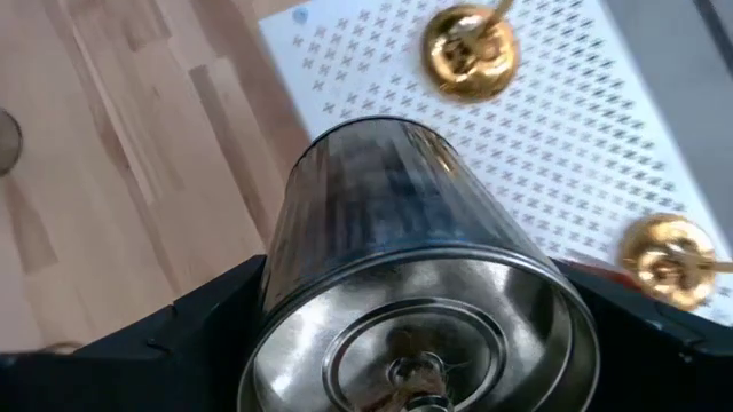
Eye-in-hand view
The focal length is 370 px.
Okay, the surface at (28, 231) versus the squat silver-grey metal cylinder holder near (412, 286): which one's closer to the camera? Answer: the squat silver-grey metal cylinder holder near (412, 286)
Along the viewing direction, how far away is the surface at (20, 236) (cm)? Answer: about 35.7 centimeters
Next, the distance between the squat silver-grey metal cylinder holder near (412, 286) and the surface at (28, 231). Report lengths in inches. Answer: about 17.6 inches
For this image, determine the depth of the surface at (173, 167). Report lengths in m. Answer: about 0.377 meters
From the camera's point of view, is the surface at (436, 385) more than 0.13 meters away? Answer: no
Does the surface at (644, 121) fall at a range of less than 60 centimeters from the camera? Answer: yes
